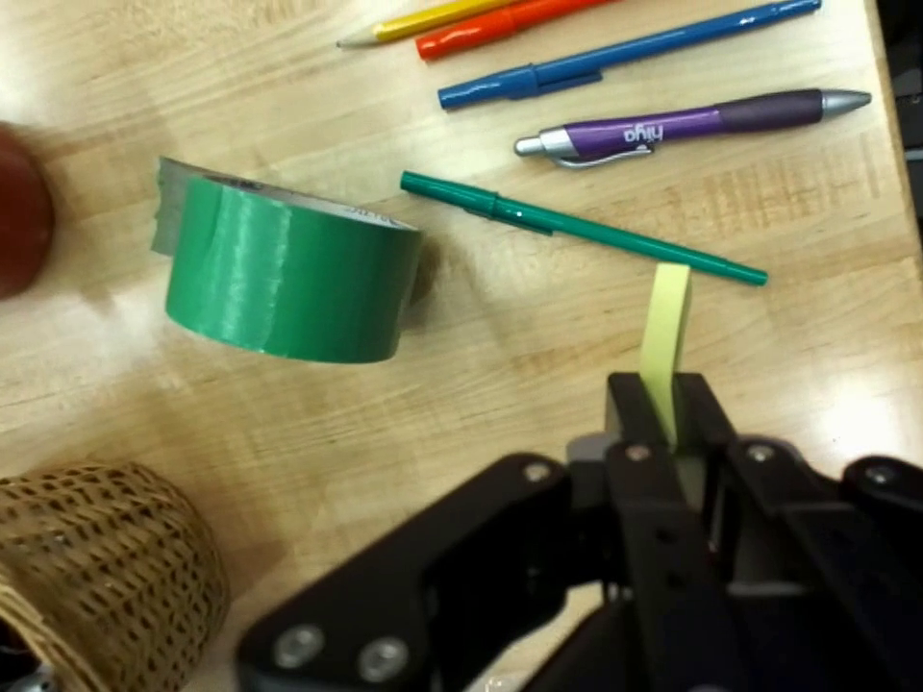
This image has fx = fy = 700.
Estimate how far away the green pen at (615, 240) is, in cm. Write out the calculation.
Actual size: about 15.4 cm
Endpoints: (401, 180), (765, 283)
Size in pixels = sqrt((765 - 401)^2 + (283 - 180)^2) = 378 px
Depth = focal length * actual size / size in pixels = 700 * 15.4 / 378 = 28.5 cm
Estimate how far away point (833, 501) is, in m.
0.107
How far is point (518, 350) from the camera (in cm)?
30.4
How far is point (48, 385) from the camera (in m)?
0.318
